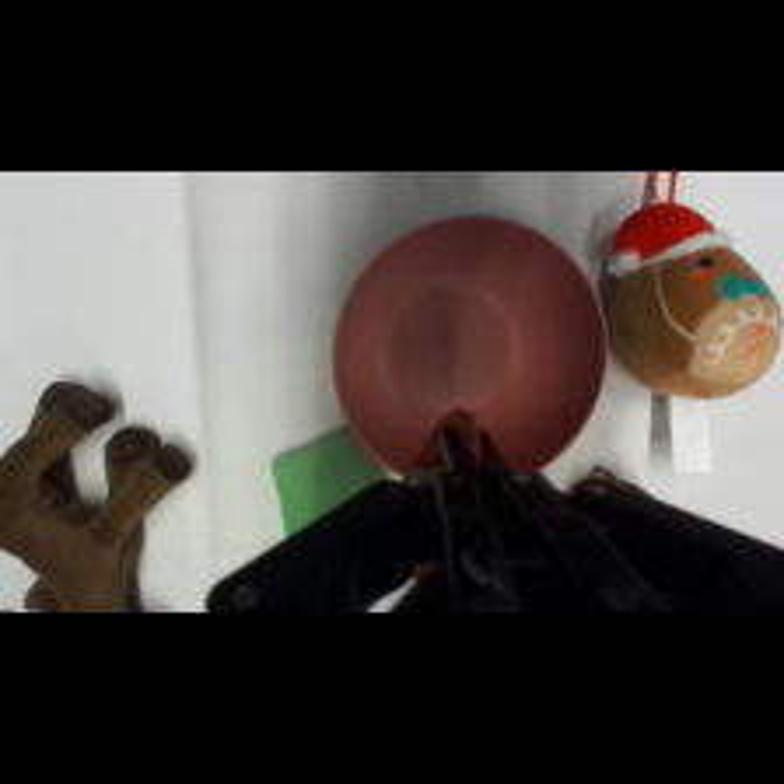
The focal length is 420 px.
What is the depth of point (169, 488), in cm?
30.8
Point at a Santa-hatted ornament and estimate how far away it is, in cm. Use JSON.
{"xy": [691, 316], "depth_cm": 25.6}
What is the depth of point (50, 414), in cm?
28.7
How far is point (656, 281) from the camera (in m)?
0.268
